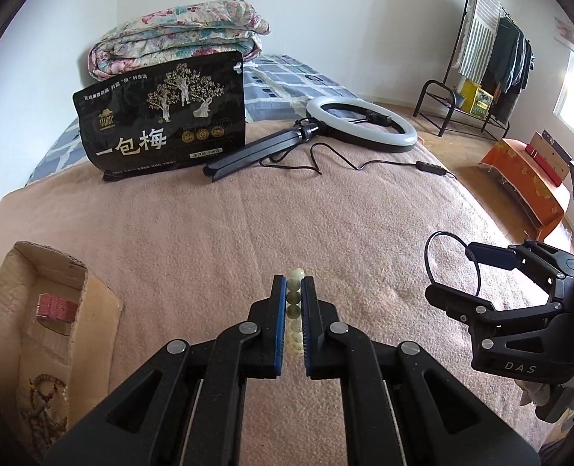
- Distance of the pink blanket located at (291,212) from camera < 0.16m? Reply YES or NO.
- NO
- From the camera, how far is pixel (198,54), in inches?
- That's 25.5in.
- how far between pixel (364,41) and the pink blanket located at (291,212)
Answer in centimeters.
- Looks like 167.4cm.
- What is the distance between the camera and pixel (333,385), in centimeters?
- It's 15.1cm away.
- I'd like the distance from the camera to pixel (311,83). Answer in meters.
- Roughly 0.687m from the viewpoint.
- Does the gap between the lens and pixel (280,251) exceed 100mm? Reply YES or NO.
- YES
